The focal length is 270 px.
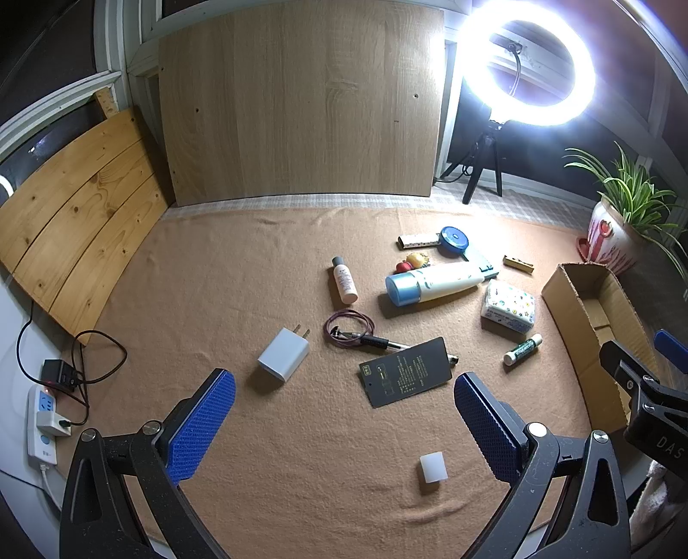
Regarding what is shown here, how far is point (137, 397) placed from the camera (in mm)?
233

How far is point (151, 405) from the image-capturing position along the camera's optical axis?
230 mm

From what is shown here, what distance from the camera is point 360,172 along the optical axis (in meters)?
0.476

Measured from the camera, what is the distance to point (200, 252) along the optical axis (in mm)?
390

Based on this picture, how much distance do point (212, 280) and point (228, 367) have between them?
14.4 cm

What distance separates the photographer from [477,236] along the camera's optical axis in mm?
428

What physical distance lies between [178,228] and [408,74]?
0.523 metres

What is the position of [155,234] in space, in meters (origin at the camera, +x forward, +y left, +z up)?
(0.428, 0.387, 0.121)

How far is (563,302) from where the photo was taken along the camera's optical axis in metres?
0.290

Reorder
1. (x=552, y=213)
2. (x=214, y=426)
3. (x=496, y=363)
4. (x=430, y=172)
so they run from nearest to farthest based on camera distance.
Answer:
(x=214, y=426) → (x=496, y=363) → (x=430, y=172) → (x=552, y=213)

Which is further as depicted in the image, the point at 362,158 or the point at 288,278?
the point at 362,158

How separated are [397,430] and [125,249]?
533 mm

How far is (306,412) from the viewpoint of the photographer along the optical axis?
244 millimetres

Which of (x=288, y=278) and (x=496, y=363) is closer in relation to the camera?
(x=496, y=363)

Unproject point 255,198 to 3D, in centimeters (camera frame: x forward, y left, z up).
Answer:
(49.6, 18.4, 19.5)

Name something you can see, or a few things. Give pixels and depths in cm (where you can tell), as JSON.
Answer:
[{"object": "cardboard box", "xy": [576, 301]}, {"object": "tan cloth", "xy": [280, 473], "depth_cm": 20.2}]

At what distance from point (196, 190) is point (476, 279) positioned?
0.558 meters

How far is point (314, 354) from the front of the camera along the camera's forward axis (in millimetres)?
285
